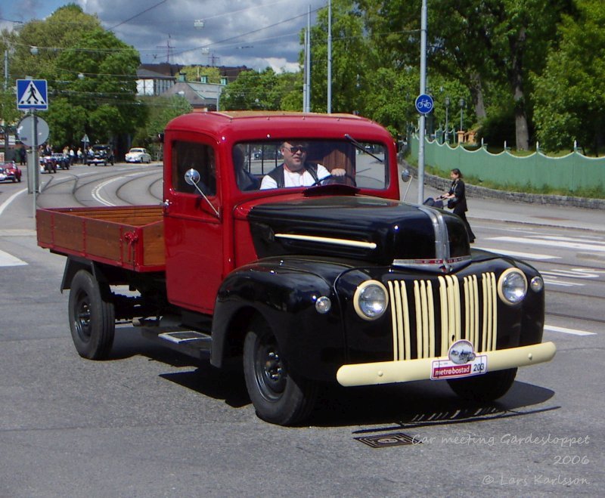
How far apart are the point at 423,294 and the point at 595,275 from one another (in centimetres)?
985

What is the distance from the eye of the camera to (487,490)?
5.04 metres

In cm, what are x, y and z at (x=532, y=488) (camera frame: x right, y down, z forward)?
(120, 125, 508)

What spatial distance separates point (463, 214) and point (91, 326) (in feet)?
42.0

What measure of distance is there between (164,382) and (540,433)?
3.14m

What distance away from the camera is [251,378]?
21.4ft

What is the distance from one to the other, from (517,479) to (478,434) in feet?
3.09

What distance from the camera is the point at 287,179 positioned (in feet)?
24.3

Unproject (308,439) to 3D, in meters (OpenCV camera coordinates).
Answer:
(0.04, 1.19, 6.07)

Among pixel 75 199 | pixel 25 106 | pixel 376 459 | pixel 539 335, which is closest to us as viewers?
pixel 376 459

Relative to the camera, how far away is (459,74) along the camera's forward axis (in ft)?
174

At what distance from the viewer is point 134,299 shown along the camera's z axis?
8938mm

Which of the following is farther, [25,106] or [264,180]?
[25,106]

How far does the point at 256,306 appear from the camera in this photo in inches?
245

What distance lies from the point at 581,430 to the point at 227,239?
279 centimetres

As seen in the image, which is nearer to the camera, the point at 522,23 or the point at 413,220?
the point at 413,220

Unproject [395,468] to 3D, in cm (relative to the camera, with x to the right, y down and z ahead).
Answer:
(52, 122, 542)

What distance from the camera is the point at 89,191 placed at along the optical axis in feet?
134

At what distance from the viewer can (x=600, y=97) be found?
35.0 meters

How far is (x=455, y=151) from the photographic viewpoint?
1663 inches

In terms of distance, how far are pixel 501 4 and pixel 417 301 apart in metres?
44.4

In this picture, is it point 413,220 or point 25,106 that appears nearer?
point 413,220

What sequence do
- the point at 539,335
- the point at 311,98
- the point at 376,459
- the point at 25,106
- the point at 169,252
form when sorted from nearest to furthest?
the point at 376,459 < the point at 539,335 < the point at 169,252 < the point at 25,106 < the point at 311,98
